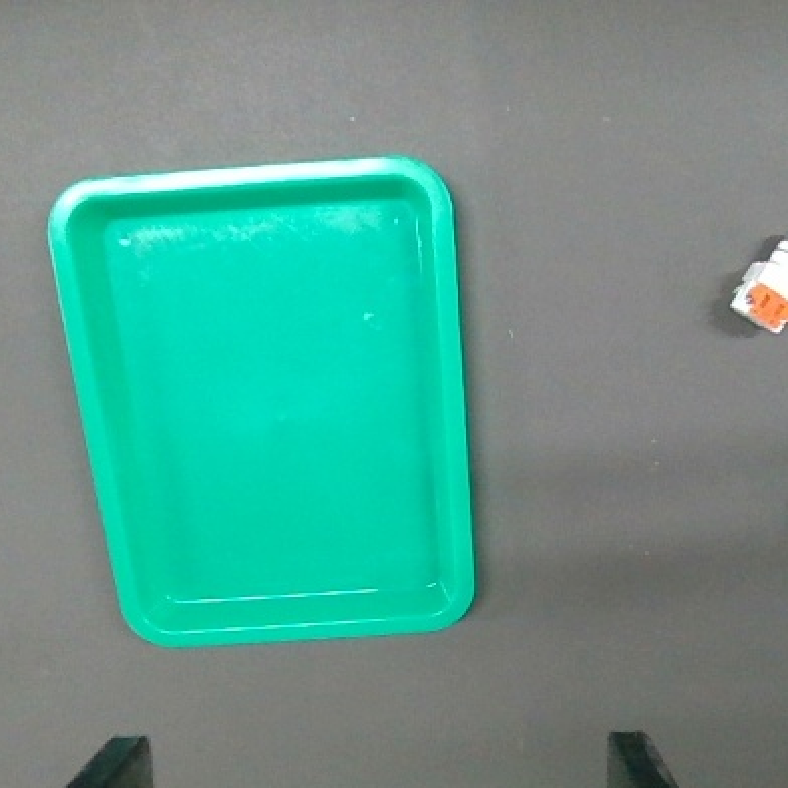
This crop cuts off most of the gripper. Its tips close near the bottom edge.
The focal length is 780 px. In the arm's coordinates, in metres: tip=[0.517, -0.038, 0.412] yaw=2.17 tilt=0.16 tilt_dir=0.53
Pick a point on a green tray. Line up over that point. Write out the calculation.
Green tray: at (266, 403)
Spot straight below the gripper: (424, 436)
Offset right in the picture ≈ -0.112 m
Offset up in the picture ≈ 0.027 m
Picture right, in the arm's axes = (cos(yaw), sin(yaw)) = (cos(2.17), sin(2.17)) = (-0.564, 0.826)
Picture up, in the arm's axes = (-sin(yaw), cos(yaw)) = (-0.826, -0.564)
Move = offset right × picture right + offset up × picture up = -0.112 × (-0.564, 0.826) + 0.027 × (-0.826, -0.564) = (0.041, -0.108) m
New position = tip + move = (0.517, -0.038) + (0.041, -0.108) = (0.558, -0.146) m
Length of the move = √(0.041² + (-0.108)²) = 0.116 m
Lined up to begin with (within 0.02 m)? 0.116 ≥ 0.02, so no
